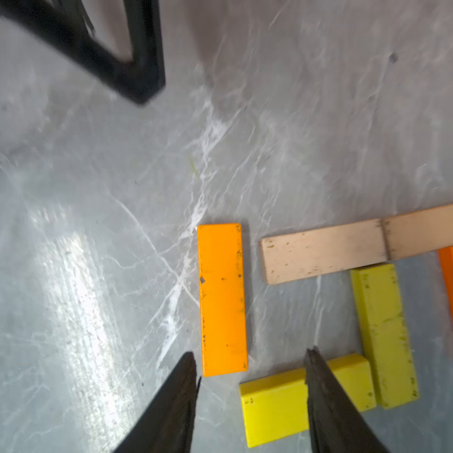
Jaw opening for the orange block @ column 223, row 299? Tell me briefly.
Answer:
I'd say 0.029 m.
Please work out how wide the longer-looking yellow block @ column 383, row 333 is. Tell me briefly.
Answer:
About 0.033 m, judging by the image.
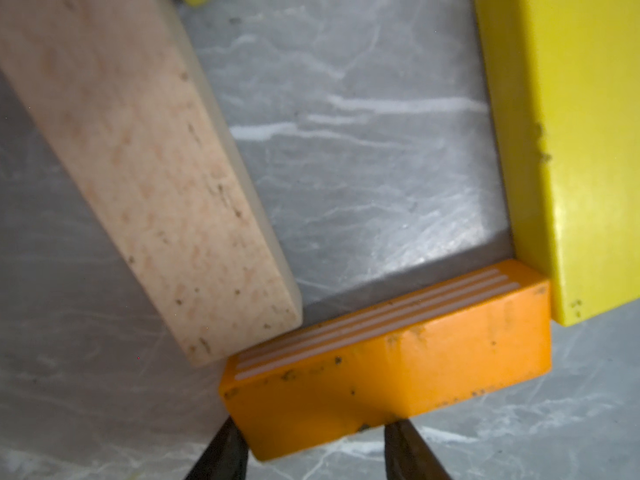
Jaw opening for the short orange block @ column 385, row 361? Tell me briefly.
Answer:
I'd say 0.030 m.
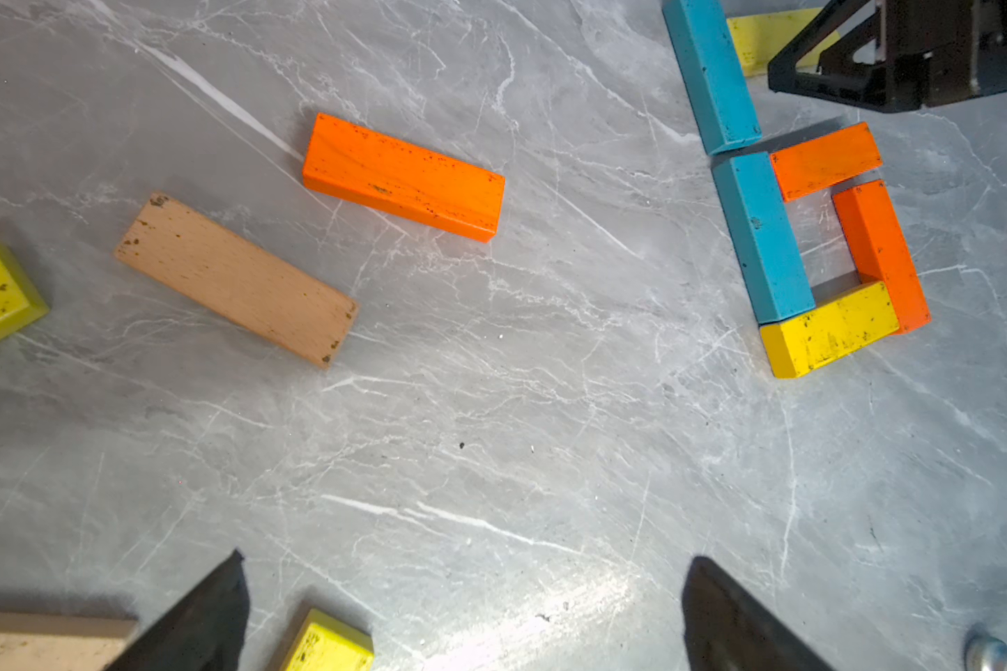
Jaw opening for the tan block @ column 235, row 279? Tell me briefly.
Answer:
I'd say 0.029 m.
